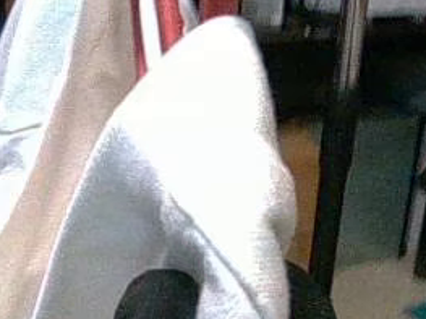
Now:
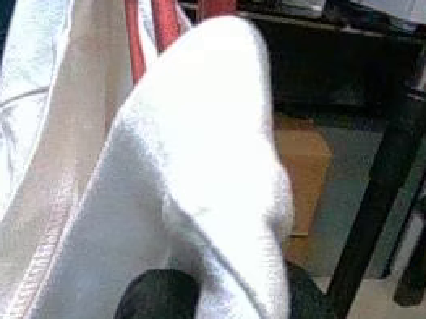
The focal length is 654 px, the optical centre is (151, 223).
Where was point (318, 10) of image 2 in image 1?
[278, 20]
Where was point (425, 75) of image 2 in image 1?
[343, 72]
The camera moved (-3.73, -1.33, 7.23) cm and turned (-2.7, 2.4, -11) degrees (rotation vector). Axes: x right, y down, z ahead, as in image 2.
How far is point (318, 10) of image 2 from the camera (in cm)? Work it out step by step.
In image 1: (278, 20)
Lens distortion: small
Without the rotation = (278, 20) rotated by (2.7, -2.4, 11) degrees = (291, 13)
Parallax in x = 291 − 318 = -27 px
Pixels from centre = 291 − 151 = 140 px
Depth = (focal length × move right − pixels from centre × move ahead) ÷ parallax = (654 × (-3.73) − 140 × 7.23) ÷ (-27) = (-2439.42 − 1012.2) ÷ (-27) = -3451.62 ÷ (-27) = 127.8 cm
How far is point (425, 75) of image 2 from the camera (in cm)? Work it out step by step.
In image 1: (343, 72)
Lens distortion: small
Without the rotation = (343, 72) rotated by (2.7, -2.4, 11) degrees = (344, 78)
Parallax in x = 344 − 425 = -81 px
Pixels from centre = 344 − 151 = 193 px
Depth = (focal length × move right − pixels from centre × move ahead) ÷ parallax = (654 × (-3.73) − 193 × 7.23) ÷ (-81) = (-2439.42 − 1395.39) ÷ (-81) = -3834.81 ÷ (-81) = 47.3 cm
